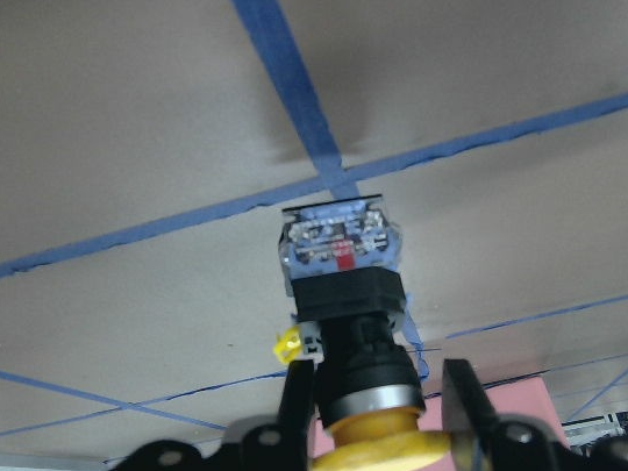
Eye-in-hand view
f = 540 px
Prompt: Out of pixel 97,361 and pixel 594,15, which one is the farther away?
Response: pixel 97,361

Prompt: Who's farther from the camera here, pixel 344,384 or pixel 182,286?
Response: pixel 182,286

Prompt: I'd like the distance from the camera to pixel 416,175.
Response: about 20 cm

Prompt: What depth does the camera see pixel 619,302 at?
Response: about 39 cm

